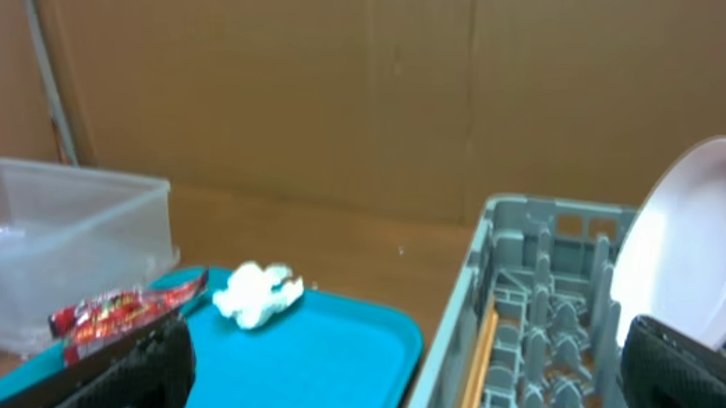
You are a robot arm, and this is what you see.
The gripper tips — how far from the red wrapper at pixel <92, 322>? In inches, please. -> 15.7 in
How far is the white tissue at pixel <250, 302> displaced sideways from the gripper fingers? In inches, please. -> 5.8 in to the left
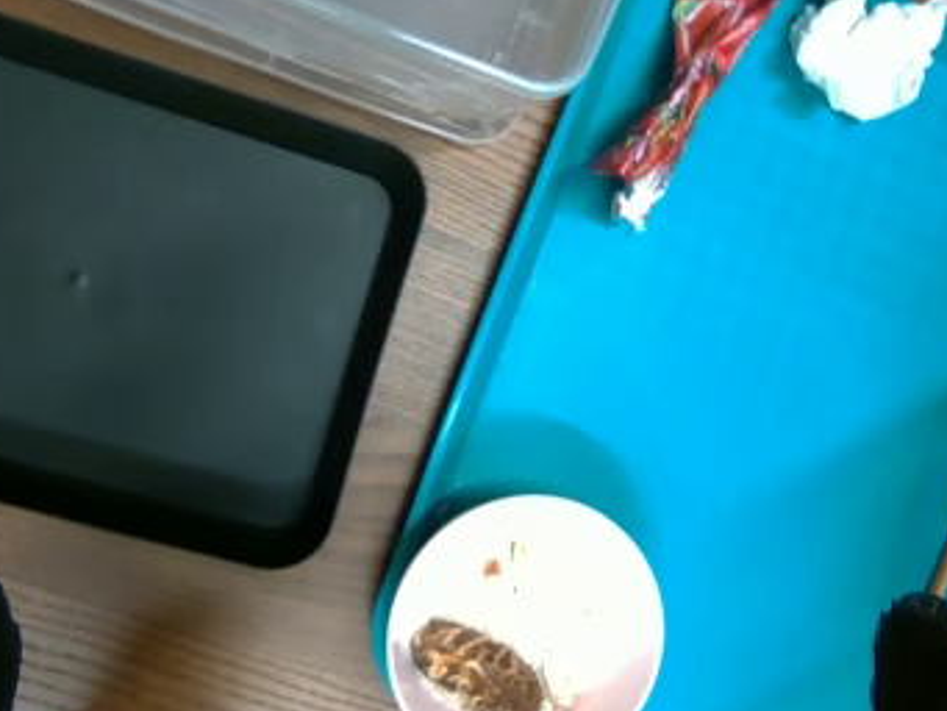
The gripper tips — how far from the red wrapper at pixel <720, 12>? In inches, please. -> 15.5 in
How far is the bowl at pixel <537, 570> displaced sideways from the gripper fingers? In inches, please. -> 1.6 in to the right
